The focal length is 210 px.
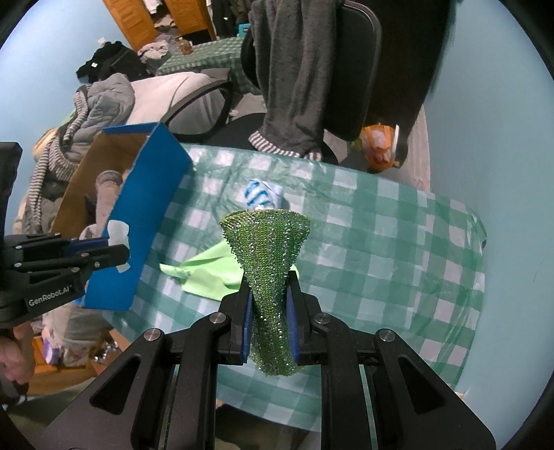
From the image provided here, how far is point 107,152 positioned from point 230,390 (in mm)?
531

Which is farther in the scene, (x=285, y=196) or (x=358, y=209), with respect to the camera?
(x=285, y=196)

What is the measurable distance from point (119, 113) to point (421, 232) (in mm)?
1399

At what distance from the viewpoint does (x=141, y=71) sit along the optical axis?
138.1cm

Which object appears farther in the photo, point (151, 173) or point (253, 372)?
point (151, 173)

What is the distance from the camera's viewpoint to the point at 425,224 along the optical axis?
25.7cm

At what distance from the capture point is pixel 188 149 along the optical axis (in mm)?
390

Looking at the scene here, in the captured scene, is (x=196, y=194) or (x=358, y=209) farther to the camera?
(x=196, y=194)

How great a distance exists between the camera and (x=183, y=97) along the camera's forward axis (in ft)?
3.13

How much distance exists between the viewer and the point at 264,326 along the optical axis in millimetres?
102

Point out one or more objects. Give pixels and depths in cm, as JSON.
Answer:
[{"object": "glittery green scrubber cloth", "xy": [268, 249], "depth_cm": 10.0}]

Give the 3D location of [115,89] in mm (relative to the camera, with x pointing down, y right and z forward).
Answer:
(-866, -985, 901)

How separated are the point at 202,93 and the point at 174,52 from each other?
165.4cm

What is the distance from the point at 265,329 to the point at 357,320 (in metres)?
0.19

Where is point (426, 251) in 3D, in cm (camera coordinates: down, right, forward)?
(3.9, 22.7, 24.5)

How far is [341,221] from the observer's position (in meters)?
0.29

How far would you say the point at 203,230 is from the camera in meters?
0.32

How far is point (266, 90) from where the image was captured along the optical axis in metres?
0.57
